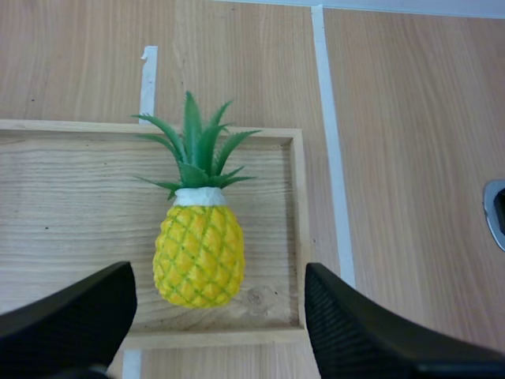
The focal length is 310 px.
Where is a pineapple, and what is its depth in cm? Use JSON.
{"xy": [199, 262], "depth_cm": 17.5}
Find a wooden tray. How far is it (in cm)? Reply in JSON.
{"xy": [77, 215], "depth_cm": 23.0}
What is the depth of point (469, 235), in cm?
26.6
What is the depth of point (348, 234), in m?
0.256
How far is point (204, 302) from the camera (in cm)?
18.0
